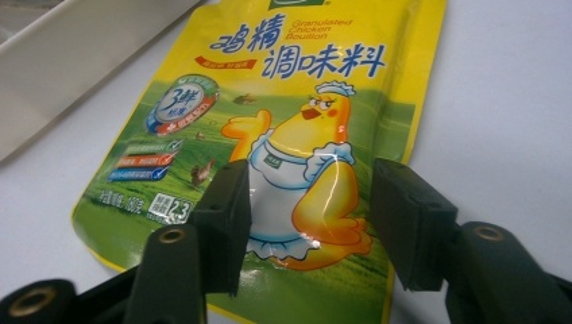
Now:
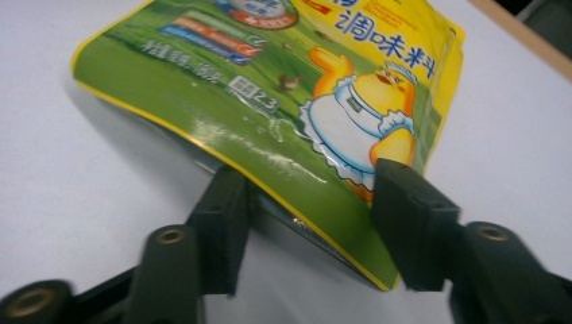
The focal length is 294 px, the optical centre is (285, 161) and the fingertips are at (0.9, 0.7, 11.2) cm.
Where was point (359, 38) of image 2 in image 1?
[287, 74]
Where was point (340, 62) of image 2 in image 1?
[255, 122]
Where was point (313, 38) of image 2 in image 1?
[229, 110]
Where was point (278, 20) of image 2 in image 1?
[195, 112]
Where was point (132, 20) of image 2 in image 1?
[98, 174]
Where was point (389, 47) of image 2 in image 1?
[320, 66]
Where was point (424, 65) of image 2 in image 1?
[364, 63]
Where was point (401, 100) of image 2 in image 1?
[330, 128]
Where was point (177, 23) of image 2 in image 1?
[118, 166]
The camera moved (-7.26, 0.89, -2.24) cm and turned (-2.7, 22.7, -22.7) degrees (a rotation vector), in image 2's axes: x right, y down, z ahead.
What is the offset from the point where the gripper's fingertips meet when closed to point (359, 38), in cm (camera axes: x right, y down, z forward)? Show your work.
Same point in image 1: (287, 74)
Lens distortion: small
Corrected for the turn = (287, 74) rotated by (2.7, -22.7, 22.7) degrees = (207, 38)
Shift in x = 207 - 359 = -152 px
Pixels from centre = 207 - 285 = -78 px
Depth = (focal length * move right - pixels from centre * move ahead) / shift = (294 * (-7.26) - (-78) * (-2.24)) / (-152) = (-2134.44 - 174.72) / (-152) = -2309.16 / (-152) = 15.2 cm
Right of the camera = (x - centre x) * depth / focal length = (359 - 285) * 15.2 / 294 = 3.8 cm
Down from the camera = (y - centre y) * depth / focal length = (38 - 161) * 15.2 / 294 = -6.4 cm
Offset = (right, down, depth) - fingertips = (3.8, -6.4, 15.2) - (0.9, 0.7, 11.2) = (2.9, -7.1, 4.0) cm
Would closing now pinch that exact spot? no
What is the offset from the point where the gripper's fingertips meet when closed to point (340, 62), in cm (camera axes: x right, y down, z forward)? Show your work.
Same point in image 1: (255, 122)
Lens distortion: small
Corrected for the turn = (255, 122) rotated by (2.7, -22.7, 22.7) degrees = (152, 68)
Shift in x = 152 - 340 = -188 px
Pixels from centre = 152 - 285 = -133 px
Depth = (focal length * move right - pixels from centre * move ahead) / shift = (294 * (-7.26) - (-133) * (-2.24)) / (-188) = (-2134.44 - 297.92) / (-188) = -2432.36 / (-188) = 12.9 cm
Right of the camera = (x - centre x) * depth / focal length = (340 - 285) * 12.9 / 294 = 2.4 cm
Down from the camera = (y - centre y) * depth / focal length = (62 - 161) * 12.9 / 294 = -4.3 cm
Offset = (right, down, depth) - fingertips = (2.4, -4.3, 12.9) - (0.9, 0.7, 11.2) = (1.5, -5.0, 1.7) cm
Would closing now pinch that exact spot? no
